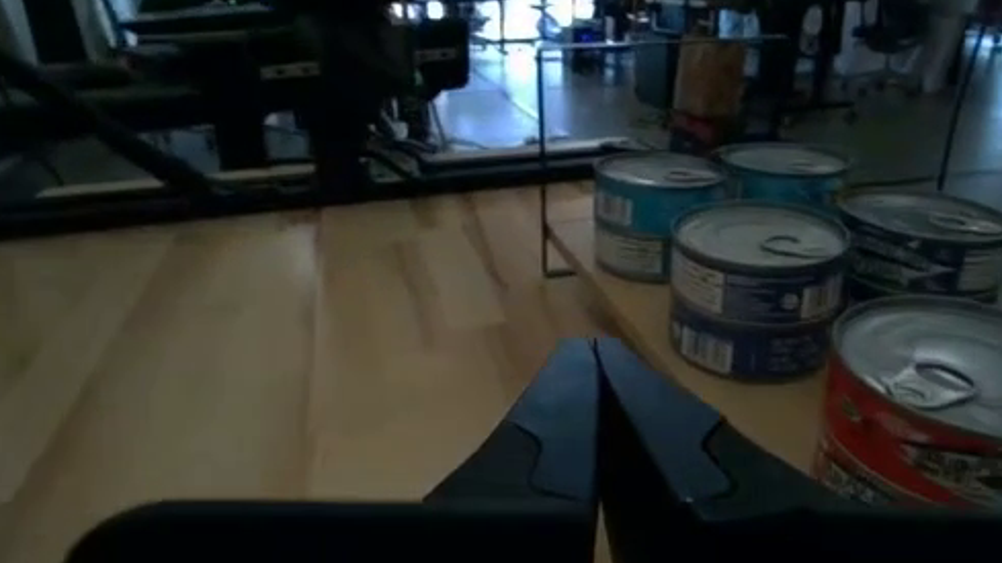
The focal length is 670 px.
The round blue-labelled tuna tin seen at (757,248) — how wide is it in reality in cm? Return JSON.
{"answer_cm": 7.9}
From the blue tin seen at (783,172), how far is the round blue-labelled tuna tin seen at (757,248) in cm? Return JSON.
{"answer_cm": 12.4}
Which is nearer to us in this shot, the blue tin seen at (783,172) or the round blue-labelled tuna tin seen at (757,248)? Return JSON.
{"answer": "round blue-labelled tuna tin"}
